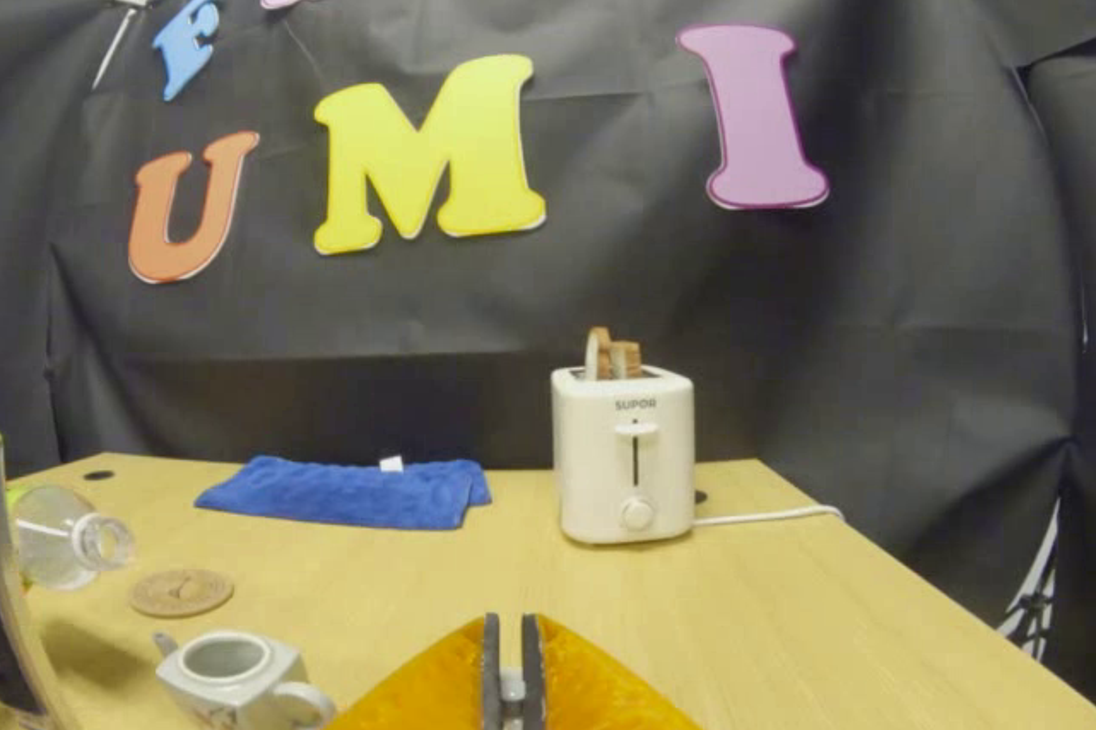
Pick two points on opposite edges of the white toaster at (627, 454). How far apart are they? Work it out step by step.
True span ≈ 12.6 cm
Endpoints: (553, 454), (693, 454)
Span in pixels = 693 - 553 = 140 px
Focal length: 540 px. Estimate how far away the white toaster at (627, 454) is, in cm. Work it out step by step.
Depth = focal length × true span / span in pixels = 540 × 12.6 / 140 = 48.6 cm
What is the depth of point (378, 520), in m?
0.542
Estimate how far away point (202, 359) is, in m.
0.812
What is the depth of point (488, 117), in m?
0.691
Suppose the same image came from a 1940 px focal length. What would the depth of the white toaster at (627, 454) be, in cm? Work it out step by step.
Depth = focal length × true span / span in pixels = 1940 × 12.6 / 140 = 174.6 cm
